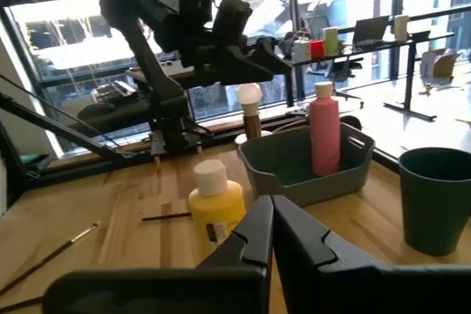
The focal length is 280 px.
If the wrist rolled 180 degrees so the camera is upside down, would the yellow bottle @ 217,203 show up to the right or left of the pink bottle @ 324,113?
Right
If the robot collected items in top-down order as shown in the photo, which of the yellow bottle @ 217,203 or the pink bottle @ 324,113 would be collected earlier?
The pink bottle
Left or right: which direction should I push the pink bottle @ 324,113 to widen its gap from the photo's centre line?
Right
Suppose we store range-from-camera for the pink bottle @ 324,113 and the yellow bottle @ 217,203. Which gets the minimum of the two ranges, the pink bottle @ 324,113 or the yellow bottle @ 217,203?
The yellow bottle
